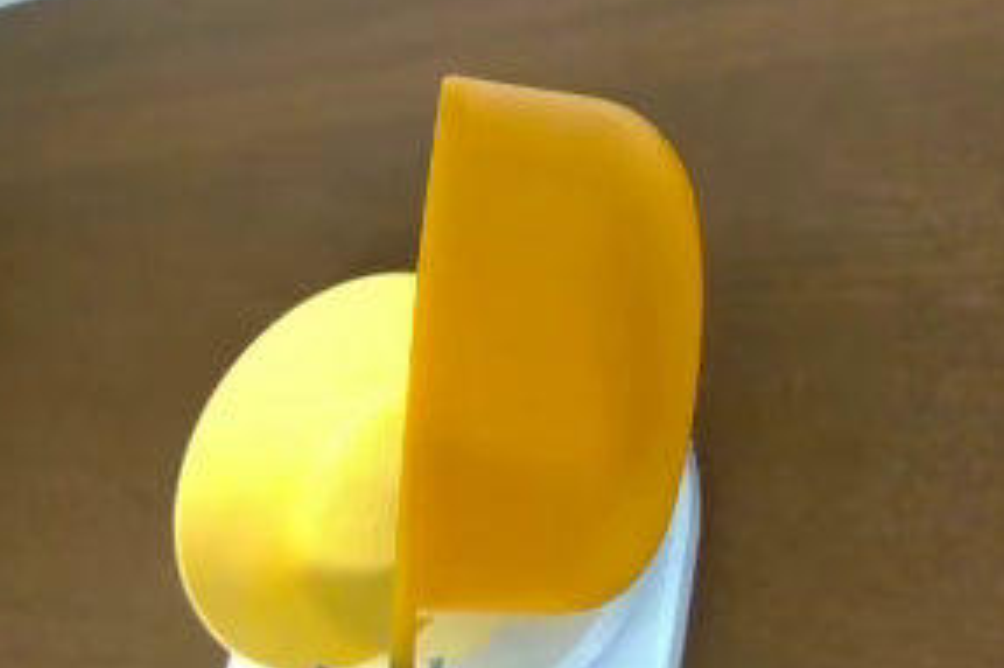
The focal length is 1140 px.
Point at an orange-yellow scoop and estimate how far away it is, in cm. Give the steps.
Location: (561, 274)
Edges: (531, 611), (578, 95)
Apparent size = sqrt((578 - 531)^2 + (611 - 95)^2) = 518 px
Real size ≈ 4.5 cm
Depth = focal length * real size / apparent size = 1140 * 4.5 / 518 = 9.9 cm
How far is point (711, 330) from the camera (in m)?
0.38
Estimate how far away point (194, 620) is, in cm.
43.0
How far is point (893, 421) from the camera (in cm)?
33.3
